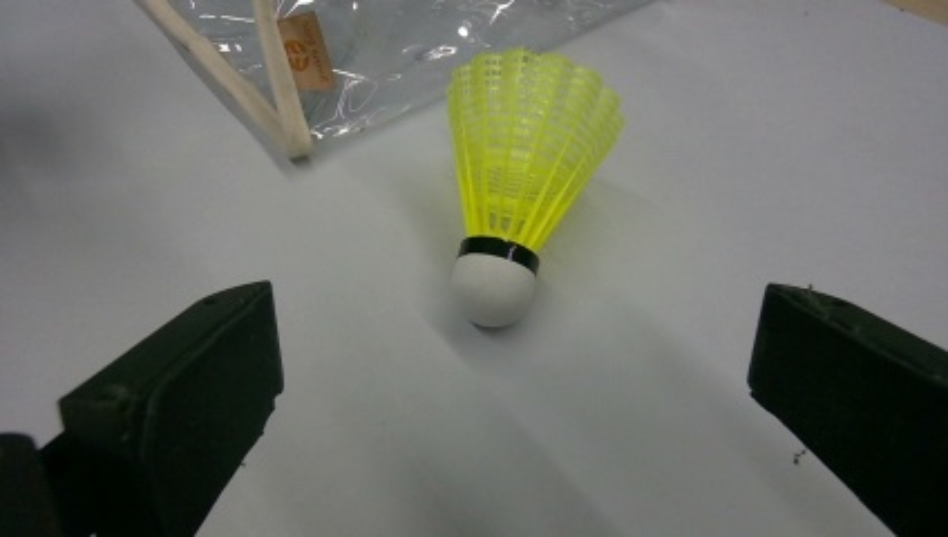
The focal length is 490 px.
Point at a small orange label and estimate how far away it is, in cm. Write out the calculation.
Position in the image: (300, 34)
Opposite edges: (289, 58), (326, 47)
Size in pixels = √((326 − 289)² + (58 − 47)²) = 39 px
Real size ≈ 1.6 cm
Depth = focal length × real size ÷ size in pixels = 490 × 1.6 ÷ 39 = 20.1 cm
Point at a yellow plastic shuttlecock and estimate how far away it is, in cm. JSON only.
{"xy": [535, 115], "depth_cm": 14.9}
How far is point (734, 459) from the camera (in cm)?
14.0
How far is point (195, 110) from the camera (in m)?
0.222
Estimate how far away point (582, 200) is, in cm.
19.6
